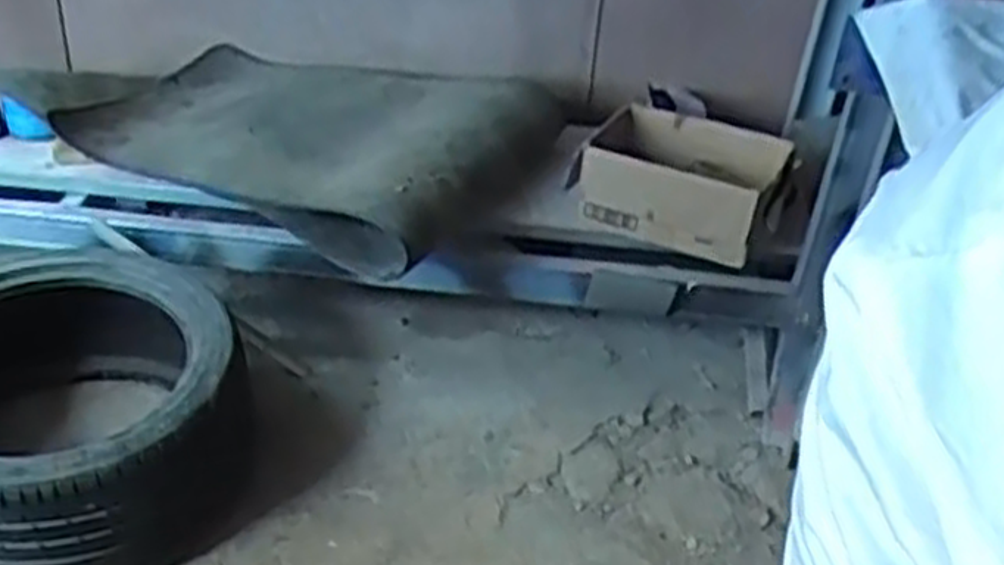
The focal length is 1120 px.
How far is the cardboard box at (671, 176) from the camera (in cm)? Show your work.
Edge pixels: (581, 146), (767, 200)
True size ~ 32.3 cm
Size in the image = sqrt((767 - 581)**2 + (200 - 146)**2) = 194 px
Distance from the camera = focal length * true size / size in the image = 1120 * 32.3 / 194 = 186.5 cm
